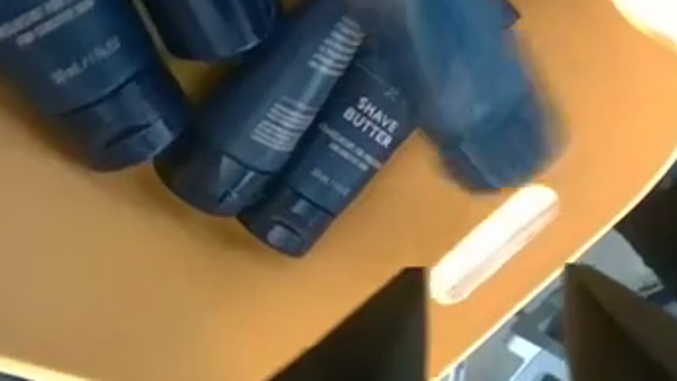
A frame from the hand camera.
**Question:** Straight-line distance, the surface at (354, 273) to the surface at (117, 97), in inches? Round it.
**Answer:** 3

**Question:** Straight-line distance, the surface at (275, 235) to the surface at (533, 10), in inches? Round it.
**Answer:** 4

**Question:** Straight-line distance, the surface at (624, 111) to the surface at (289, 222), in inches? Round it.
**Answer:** 4

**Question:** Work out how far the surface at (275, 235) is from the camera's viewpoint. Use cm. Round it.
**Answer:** 19

